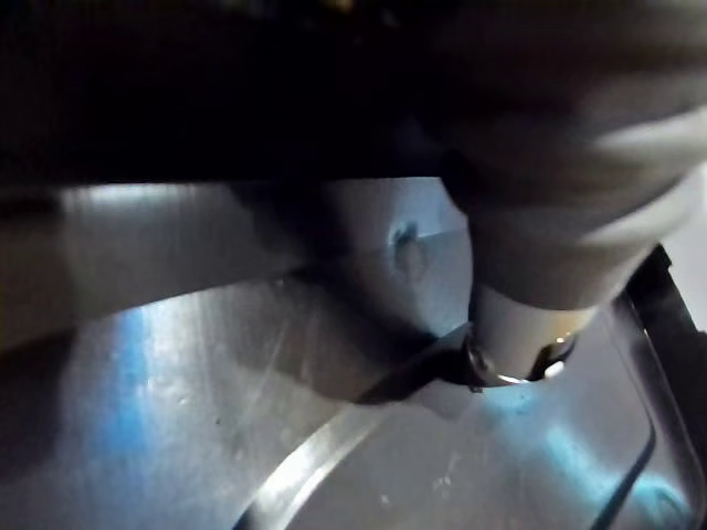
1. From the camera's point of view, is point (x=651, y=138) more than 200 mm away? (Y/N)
N.
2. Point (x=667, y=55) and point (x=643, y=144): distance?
Approximately 23 mm.
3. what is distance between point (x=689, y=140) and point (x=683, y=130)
Approximately 5 mm.
